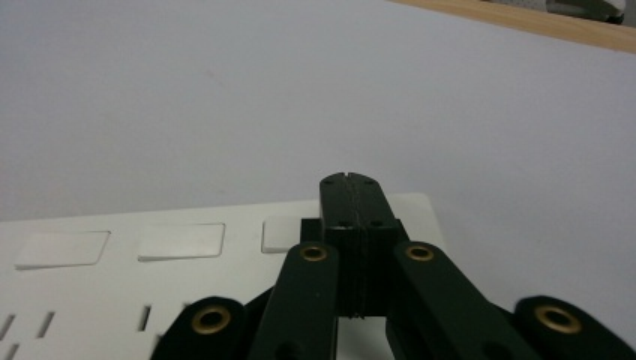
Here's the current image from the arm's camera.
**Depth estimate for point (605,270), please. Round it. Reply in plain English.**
In camera coordinates, point (605,270) has a depth of 12 centimetres.

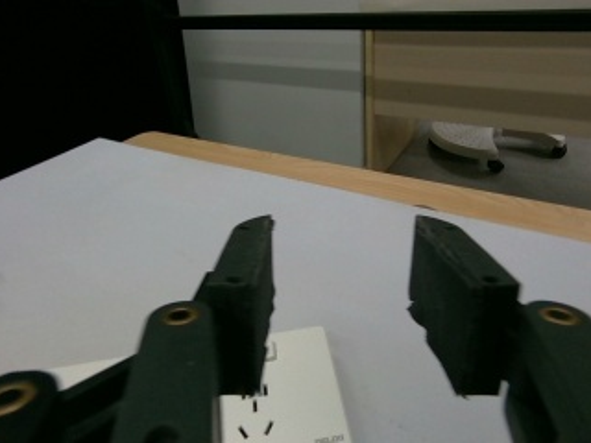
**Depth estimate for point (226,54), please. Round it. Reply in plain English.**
In camera coordinates, point (226,54) has a depth of 169 centimetres.

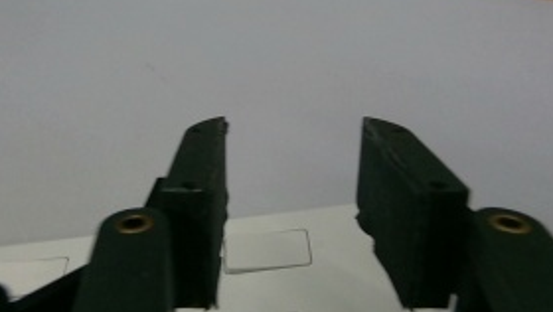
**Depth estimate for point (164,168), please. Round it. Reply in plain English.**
In camera coordinates, point (164,168) has a depth of 21 centimetres.

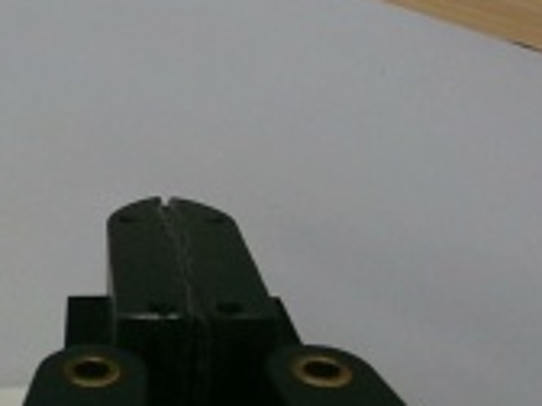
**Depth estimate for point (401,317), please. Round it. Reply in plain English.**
In camera coordinates, point (401,317) has a depth of 22 centimetres.

